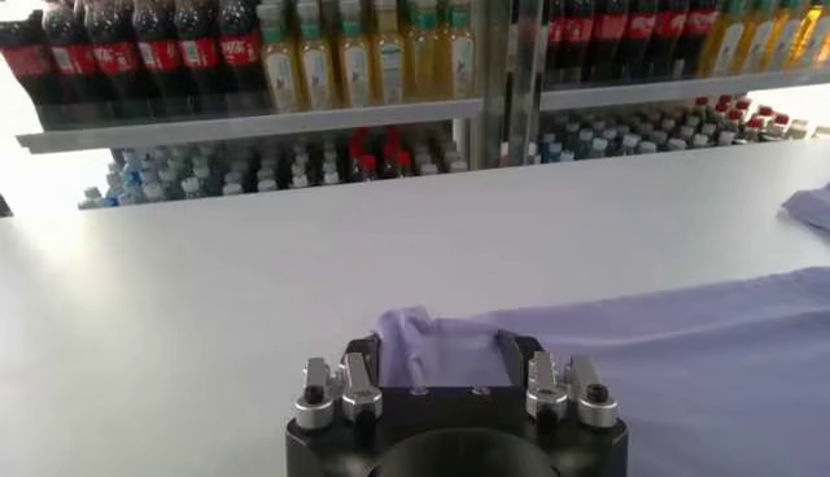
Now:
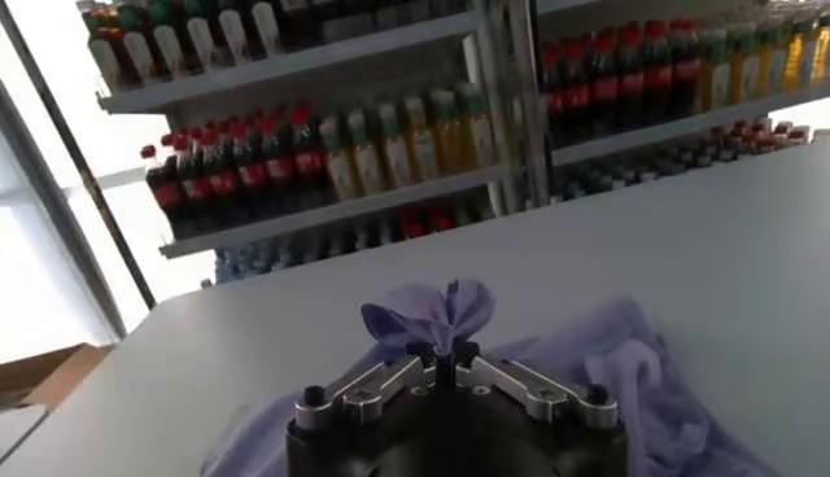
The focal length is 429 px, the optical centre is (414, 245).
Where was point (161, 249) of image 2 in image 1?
[20, 138]
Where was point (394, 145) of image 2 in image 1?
[354, 51]
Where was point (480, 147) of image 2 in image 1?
[458, 72]
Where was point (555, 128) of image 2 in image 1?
[549, 66]
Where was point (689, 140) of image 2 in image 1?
[672, 106]
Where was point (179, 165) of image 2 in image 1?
[46, 22]
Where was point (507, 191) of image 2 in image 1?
[474, 131]
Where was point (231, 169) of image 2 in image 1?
[127, 42]
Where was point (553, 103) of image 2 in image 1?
[551, 32]
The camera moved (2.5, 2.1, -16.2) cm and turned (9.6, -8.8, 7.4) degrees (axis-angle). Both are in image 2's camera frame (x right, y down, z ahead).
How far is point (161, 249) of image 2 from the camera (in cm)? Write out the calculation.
Same point in image 1: (20, 138)
Lens distortion: small
Corrected for the turn = (20, 138) rotated by (-9.6, 8.8, -7.4) degrees = (128, 260)
Parallax in x = 128 − 161 = -33 px
Pixels from centre = 128 − 414 = -286 px
Depth = (focal length × move right − pixels from centre × move ahead) / parallax = (429 × 2.5 − (-286) × (-16.2)) / (-33) = (1072.5 − 4633.2) / (-33) = -3560.7 / (-33) = 107.9 cm
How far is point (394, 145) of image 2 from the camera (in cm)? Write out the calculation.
Same point in image 1: (354, 51)
Lens distortion: small
Corrected for the turn = (354, 51) rotated by (-9.6, 8.8, -7.4) degrees = (403, 138)
Parallax in x = 403 − 394 = 9 px, too small to triangulate
Depth by eye ≈ 104.8 cm
